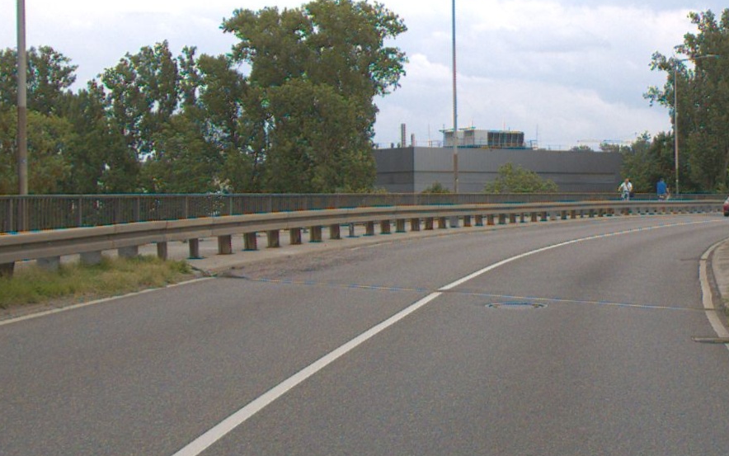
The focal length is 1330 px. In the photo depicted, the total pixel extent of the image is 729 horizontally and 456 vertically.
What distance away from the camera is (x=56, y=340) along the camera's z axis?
493 inches

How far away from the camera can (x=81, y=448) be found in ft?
25.8

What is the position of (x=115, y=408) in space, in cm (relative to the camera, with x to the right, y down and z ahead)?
(-162, 113, 911)

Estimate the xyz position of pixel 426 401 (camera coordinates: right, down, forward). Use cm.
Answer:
(44, 116, 946)

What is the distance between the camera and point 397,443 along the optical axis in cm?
789

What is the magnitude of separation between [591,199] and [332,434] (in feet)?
157

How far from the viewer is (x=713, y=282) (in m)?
19.2

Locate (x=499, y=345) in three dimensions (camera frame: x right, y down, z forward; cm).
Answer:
(126, 105, 1242)

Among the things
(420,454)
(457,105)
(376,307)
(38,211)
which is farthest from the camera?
(457,105)

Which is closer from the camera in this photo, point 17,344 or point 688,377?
point 688,377

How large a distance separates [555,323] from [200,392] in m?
5.58

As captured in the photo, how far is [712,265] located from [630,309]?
775cm

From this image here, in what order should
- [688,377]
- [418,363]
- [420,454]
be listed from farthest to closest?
[418,363] > [688,377] > [420,454]

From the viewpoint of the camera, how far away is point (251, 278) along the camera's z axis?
781 inches

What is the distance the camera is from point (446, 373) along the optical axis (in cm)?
1070

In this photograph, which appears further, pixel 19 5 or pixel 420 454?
pixel 19 5

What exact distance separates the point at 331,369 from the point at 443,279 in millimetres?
9096

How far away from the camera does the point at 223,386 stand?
10015 millimetres

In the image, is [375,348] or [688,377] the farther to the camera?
[375,348]

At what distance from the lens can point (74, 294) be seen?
16.1 m

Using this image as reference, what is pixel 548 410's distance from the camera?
902 centimetres

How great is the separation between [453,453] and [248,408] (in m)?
2.00

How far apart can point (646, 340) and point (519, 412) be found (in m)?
4.30
